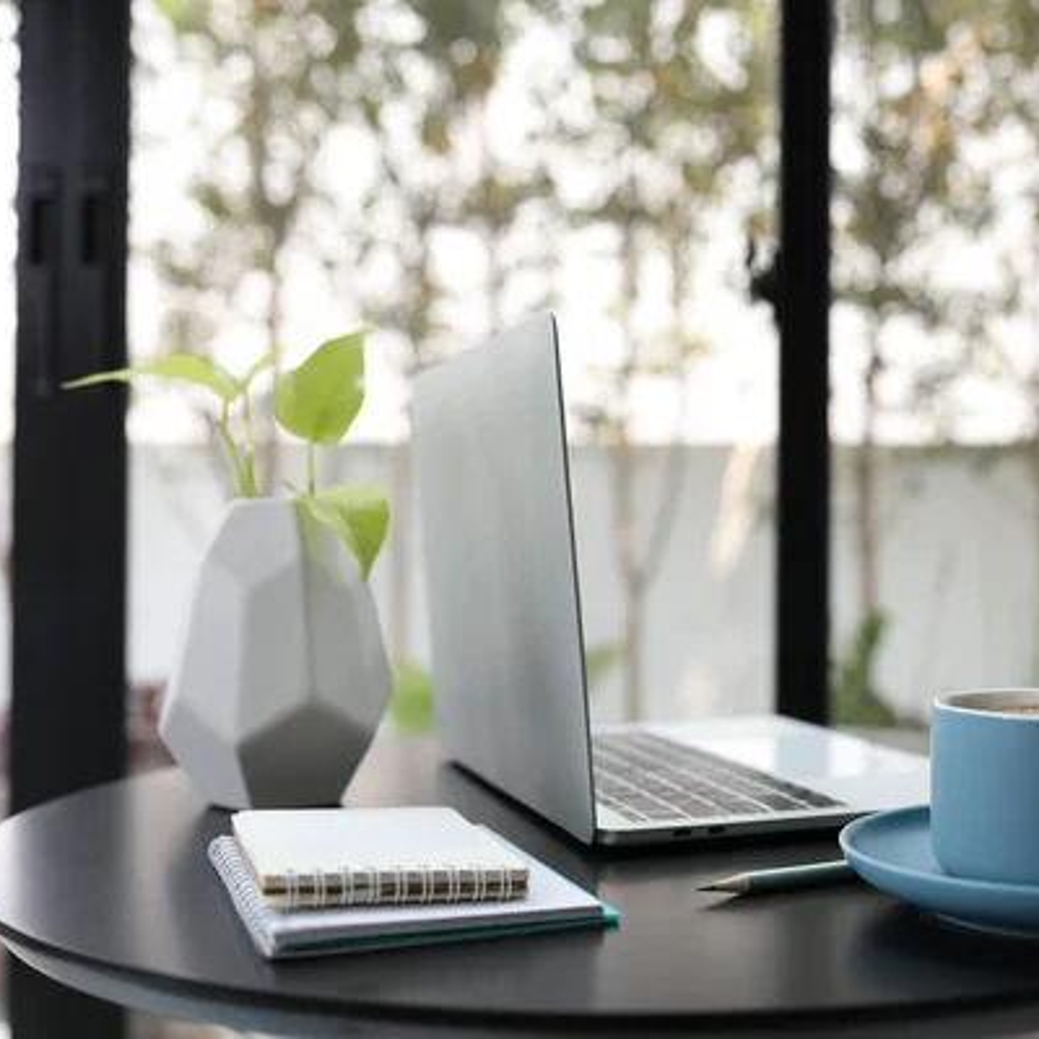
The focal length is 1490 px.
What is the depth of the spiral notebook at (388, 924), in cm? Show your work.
Edges: (232, 906), (617, 911)
Real span ≈ 16.4 cm
Apparent span = sqrt((617 - 232)^2 + (911 - 906)^2) = 385 px
Depth = focal length * real span / apparent span = 1490 * 16.4 / 385 = 63.5 cm
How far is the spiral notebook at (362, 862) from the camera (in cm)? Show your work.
Edges: (249, 869), (527, 862)
Real span ≈ 12.5 cm
Apparent span = sqrt((527 - 249)^2 + (869 - 862)^2) = 278 px
Depth = focal length * real span / apparent span = 1490 * 12.5 / 278 = 67.0 cm
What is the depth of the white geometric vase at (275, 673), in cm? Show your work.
Edges: (275, 498), (275, 807)
Real span ≈ 19.5 cm
Apparent span = 807 - 498 = 309 px
Depth = focal length * real span / apparent span = 1490 * 19.5 / 309 = 94.0 cm
